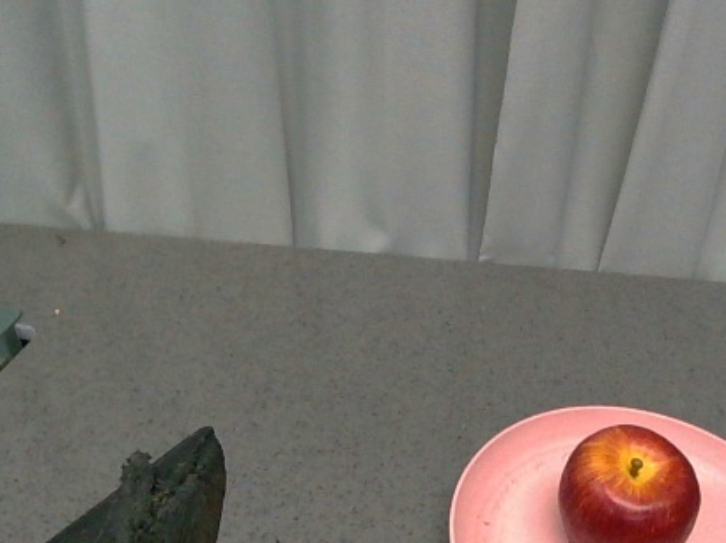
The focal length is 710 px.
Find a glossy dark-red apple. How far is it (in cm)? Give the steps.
Location: (627, 487)
Opposite edges: (568, 460), (686, 539)
Apparent size = √((686 - 568)² + (539 - 460)²) = 142 px
True size ≈ 7.6 cm
Distance = focal length × true size / apparent size = 710 × 7.6 / 142 = 38.0 cm
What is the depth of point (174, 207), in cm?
74.0
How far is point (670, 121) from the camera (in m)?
0.649
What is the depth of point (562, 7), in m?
0.599
